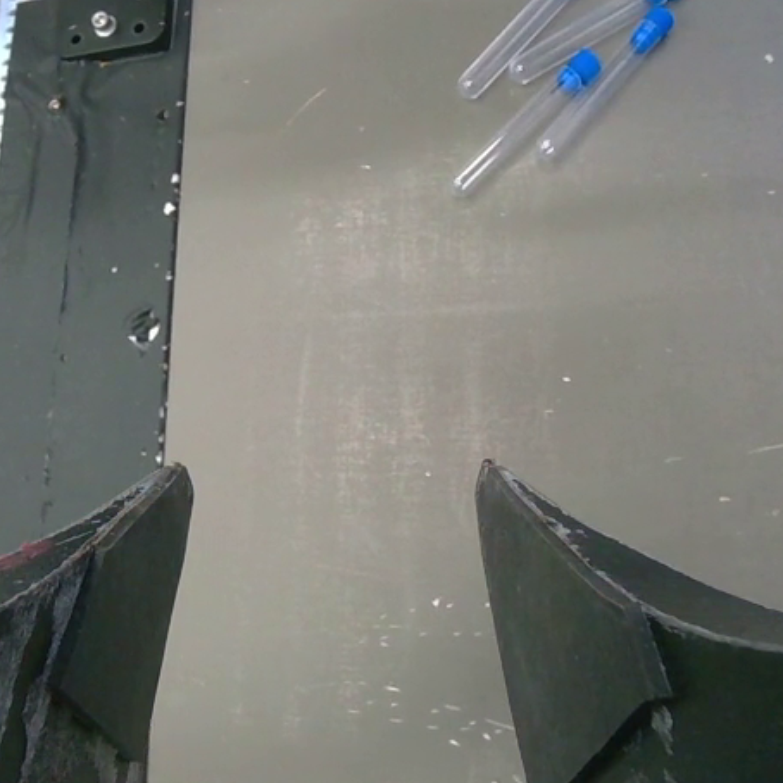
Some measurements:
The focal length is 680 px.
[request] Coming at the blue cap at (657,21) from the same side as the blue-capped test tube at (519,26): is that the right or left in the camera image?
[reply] left
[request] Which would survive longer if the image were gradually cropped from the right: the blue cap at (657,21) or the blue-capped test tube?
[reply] the blue-capped test tube
